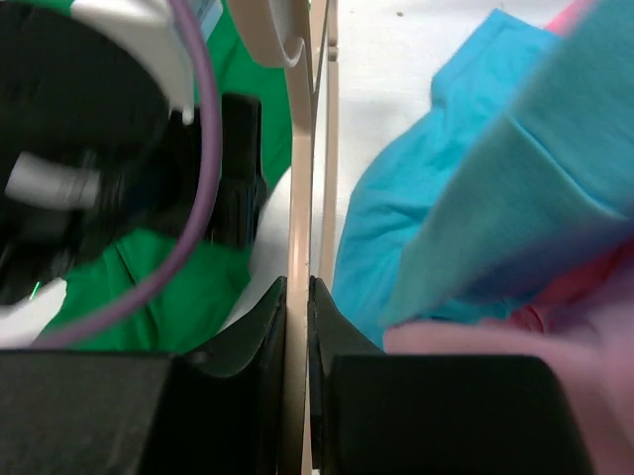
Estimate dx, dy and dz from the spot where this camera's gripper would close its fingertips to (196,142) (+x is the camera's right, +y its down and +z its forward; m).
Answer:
(-0.061, -0.072, 0.066)

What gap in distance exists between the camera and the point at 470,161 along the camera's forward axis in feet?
0.339

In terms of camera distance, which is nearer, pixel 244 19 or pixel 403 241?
pixel 244 19

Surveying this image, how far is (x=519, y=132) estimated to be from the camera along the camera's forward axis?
76mm

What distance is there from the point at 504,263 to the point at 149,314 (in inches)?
14.38

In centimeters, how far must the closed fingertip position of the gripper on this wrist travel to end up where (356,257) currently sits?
21.3

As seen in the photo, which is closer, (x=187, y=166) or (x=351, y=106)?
(x=187, y=166)

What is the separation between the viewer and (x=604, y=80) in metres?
0.060

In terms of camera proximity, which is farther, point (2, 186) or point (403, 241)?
point (403, 241)

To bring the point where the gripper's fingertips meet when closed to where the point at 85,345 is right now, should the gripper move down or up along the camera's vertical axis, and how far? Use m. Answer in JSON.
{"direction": "down", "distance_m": 0.091}

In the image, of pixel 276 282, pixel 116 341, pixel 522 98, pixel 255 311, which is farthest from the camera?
pixel 116 341

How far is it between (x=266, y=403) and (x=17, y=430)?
47mm

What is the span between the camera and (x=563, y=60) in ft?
0.214

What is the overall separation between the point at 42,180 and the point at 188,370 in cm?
11.8

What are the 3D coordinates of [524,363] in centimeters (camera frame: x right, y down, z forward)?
(1.8, 1.1, 3.4)

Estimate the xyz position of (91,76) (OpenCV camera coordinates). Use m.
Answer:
(-0.069, -0.051, 0.117)

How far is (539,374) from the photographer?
0.034 m

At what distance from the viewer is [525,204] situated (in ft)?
0.271

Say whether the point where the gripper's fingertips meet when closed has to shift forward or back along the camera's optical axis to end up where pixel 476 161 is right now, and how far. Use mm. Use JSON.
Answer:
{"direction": "back", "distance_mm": 52}

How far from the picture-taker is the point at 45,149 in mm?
115

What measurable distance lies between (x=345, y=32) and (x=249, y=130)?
288mm

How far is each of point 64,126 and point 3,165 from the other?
0.082ft

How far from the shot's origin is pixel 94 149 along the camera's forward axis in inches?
4.74

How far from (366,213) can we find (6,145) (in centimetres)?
27.4

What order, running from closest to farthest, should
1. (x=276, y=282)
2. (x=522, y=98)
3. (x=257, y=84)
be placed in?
(x=522, y=98)
(x=276, y=282)
(x=257, y=84)

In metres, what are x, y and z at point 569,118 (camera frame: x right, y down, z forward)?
(0.044, -0.022, 0.066)

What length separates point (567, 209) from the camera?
0.236 feet
